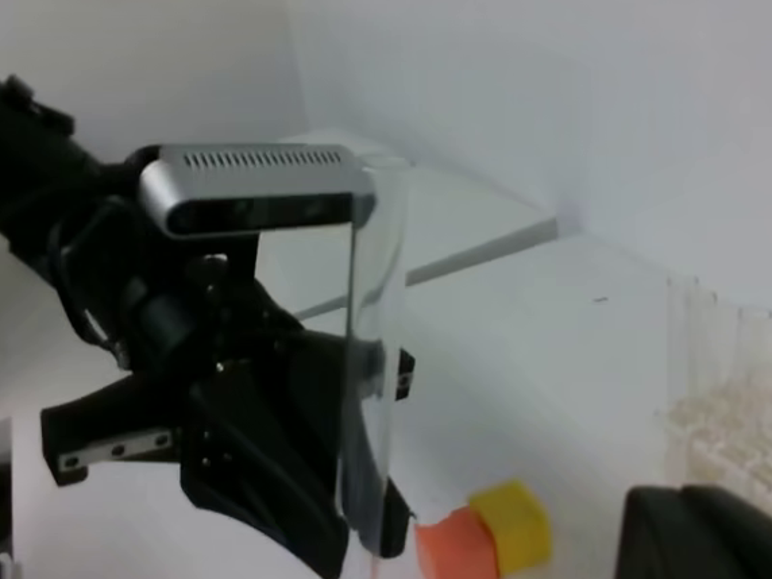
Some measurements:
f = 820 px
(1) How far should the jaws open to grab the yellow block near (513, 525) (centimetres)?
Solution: 3.4 centimetres
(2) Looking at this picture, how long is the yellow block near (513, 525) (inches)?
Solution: 2.0 inches
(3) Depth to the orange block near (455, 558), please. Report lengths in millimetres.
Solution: 458 millimetres
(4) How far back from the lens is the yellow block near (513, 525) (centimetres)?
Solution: 46.6 centimetres
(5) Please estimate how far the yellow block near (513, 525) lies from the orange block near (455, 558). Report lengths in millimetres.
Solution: 38 millimetres
